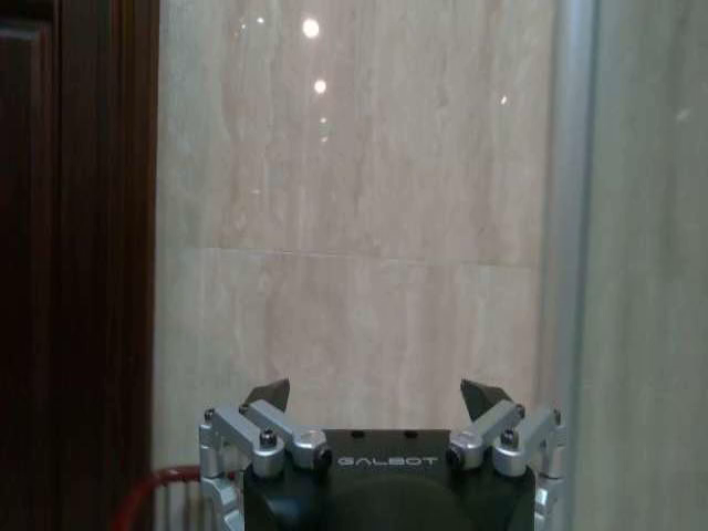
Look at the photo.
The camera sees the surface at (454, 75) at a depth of 429 mm.
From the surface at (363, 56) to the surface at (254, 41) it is 128 mm.
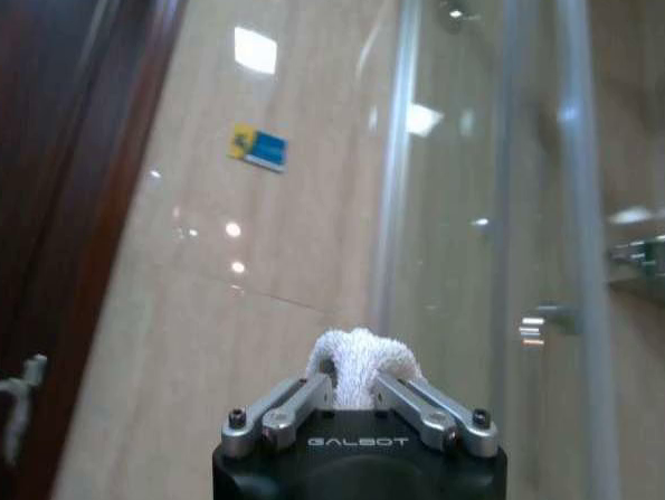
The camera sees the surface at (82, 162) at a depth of 806 mm.
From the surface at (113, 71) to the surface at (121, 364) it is 528 mm.
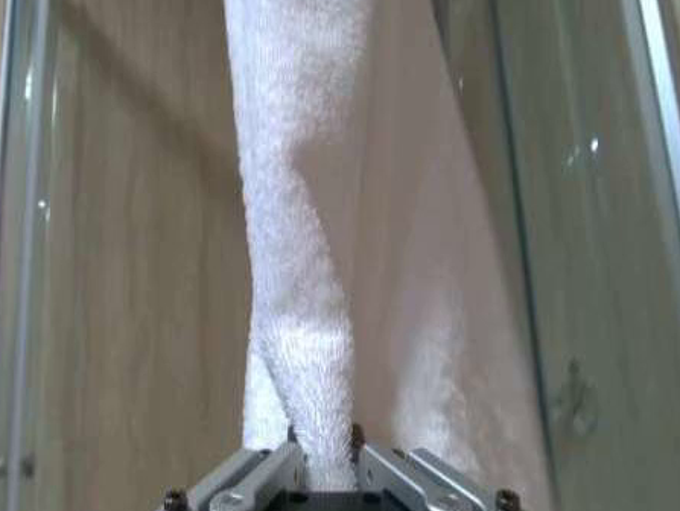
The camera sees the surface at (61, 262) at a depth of 972 mm.
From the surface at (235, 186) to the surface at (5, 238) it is 696 mm.
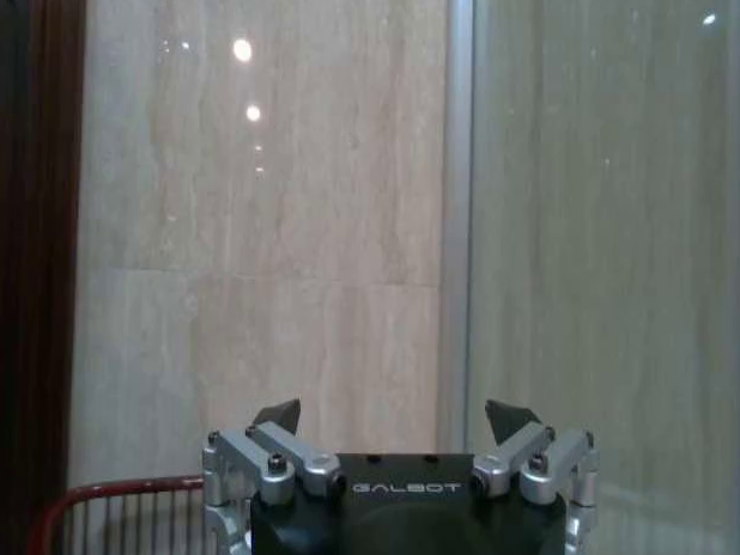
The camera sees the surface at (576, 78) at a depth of 403 mm.
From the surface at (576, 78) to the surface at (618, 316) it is 191 mm.
